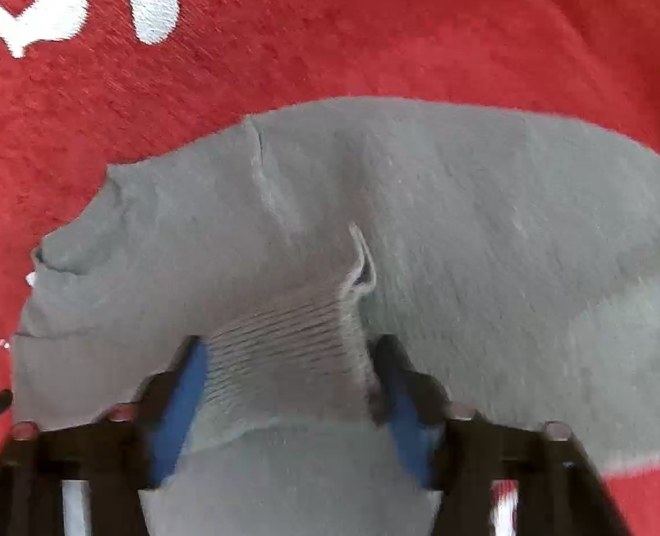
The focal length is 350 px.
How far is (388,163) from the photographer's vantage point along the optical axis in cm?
14.1

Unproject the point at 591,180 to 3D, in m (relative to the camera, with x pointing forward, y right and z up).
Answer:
(0.113, 0.108, 0.033)

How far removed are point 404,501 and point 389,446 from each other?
0.078ft

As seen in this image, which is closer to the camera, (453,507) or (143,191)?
(453,507)

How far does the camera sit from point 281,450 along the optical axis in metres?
0.137

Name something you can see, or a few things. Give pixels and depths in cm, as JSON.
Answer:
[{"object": "grey sweater", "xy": [468, 218], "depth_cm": 12.7}, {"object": "red cloth", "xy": [354, 7], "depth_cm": 14.5}]

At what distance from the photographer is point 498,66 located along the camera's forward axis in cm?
14.2

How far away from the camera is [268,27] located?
0.481 ft

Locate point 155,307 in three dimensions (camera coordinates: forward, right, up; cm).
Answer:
(18.9, -10.1, -2.4)

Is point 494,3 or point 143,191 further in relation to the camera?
point 143,191

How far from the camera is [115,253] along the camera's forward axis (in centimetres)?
21.8

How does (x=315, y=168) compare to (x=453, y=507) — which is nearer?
(x=453, y=507)

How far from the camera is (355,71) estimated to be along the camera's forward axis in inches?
6.66

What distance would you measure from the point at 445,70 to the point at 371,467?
0.598 ft

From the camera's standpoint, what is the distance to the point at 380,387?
0.116 meters

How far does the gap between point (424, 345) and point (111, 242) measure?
0.219 m

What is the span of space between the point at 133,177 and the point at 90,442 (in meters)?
0.187

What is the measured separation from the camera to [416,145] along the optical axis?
0.457ft
